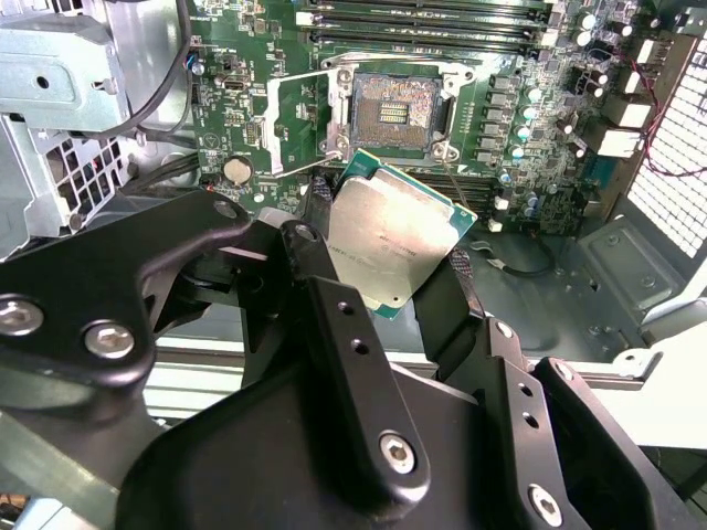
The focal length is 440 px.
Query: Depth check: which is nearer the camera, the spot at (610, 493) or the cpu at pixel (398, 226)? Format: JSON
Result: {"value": "spot at (610, 493)"}
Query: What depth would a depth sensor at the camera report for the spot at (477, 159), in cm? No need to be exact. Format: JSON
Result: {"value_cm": 32}
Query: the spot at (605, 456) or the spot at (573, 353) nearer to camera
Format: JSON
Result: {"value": "spot at (605, 456)"}
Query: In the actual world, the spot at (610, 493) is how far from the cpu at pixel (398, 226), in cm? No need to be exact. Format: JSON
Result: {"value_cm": 9}
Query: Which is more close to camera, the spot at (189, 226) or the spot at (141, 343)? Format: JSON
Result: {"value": "spot at (141, 343)"}
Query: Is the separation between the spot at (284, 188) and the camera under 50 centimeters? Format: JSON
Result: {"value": true}
